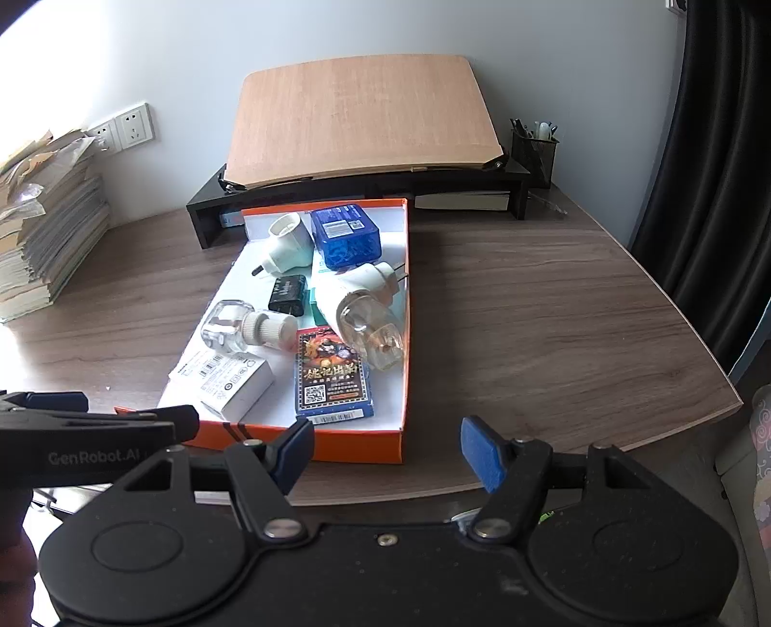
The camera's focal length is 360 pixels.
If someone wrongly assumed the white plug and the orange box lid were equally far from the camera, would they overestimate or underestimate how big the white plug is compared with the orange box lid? underestimate
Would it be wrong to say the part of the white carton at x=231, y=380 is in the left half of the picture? no
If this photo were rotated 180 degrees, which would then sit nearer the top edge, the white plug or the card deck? the card deck
